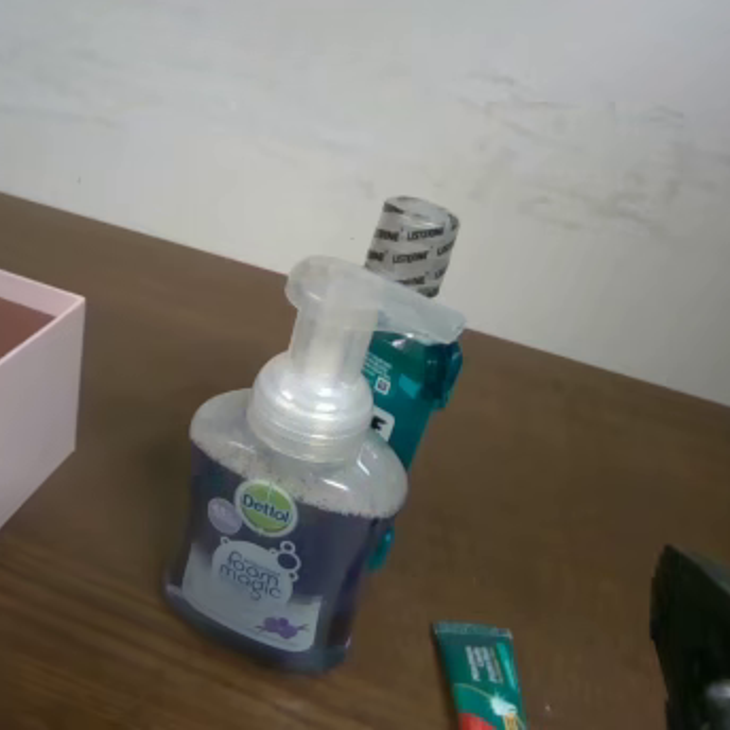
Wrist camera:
Quick sanity check: is the pump soap bottle @ [298, 474] closer than 0.08 m to the end effector tips? Return a boolean.
Answer:
false
Move the end effector until it points at the toothpaste tube @ [472, 644] — how far in each direction, sideways and vertical, in meters? Just the number. Count right and down as positive.
Answer:
(+0.088, +0.172)
How far must I push the gripper forward so the fingertips line up with the toothpaste tube @ [472, 644], in meters? Just the number.
Answer:
0.148
